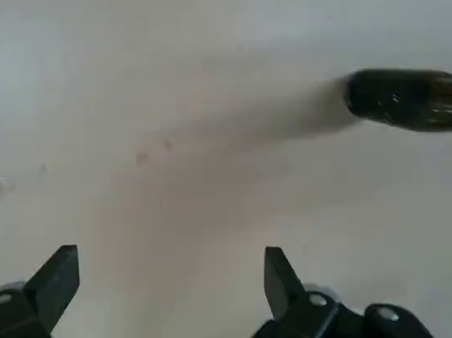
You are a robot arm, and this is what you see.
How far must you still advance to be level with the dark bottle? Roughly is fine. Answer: Approximately 290 mm
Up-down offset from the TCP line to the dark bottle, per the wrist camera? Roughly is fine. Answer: 82 mm up
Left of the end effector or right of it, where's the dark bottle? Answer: Right
